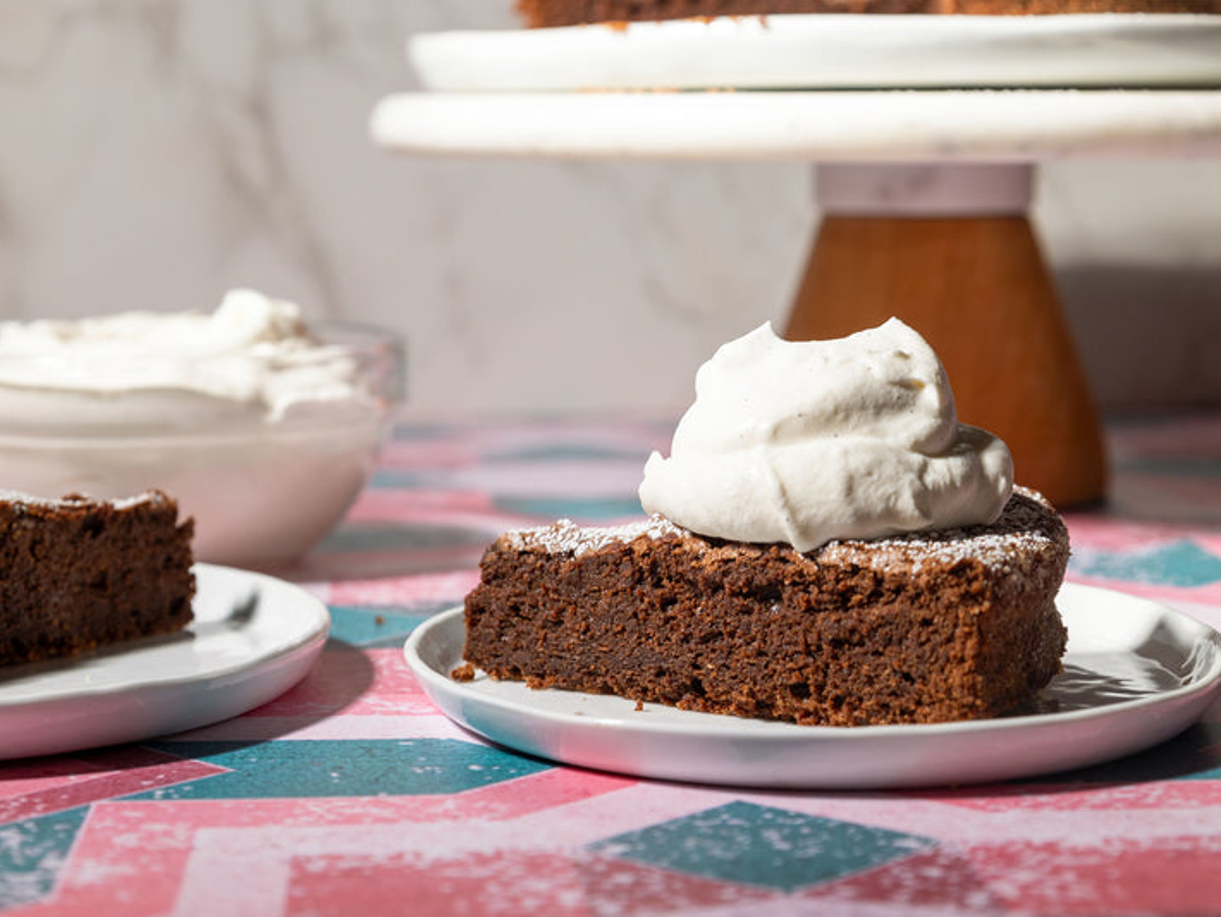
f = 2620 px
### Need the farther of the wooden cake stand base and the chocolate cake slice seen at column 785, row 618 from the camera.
The wooden cake stand base

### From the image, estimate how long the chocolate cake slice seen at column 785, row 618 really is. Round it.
11 cm

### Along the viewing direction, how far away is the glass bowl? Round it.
63 cm

